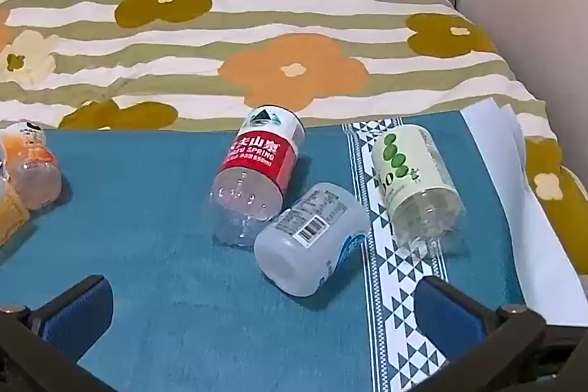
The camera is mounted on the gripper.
Question: right or left: where does the red-label cup seen at [257, 172] have to go to get to the orange-label cup seen at [33, 163]?
(A) left
(B) right
Answer: A

Question: I need to know whether the green-dotted cup seen at [417, 178] is too wide for fingers that open to 4 in. Is it?
(A) Yes
(B) No
Answer: B

Question: Across the image, toward the orange-label cup seen at [33, 163], which way does the green-dotted cup seen at [417, 178] need to go? Left or right?
(A) right
(B) left
Answer: B

Question: Would the teal towel seen at [178, 286] need to be nudged right or left to be horizontally centred in the image?
(A) right
(B) left
Answer: A

Question: In the image, to move the teal towel seen at [178, 286] to the green-dotted cup seen at [417, 178], is the direction down or up?
(A) up
(B) down
Answer: A

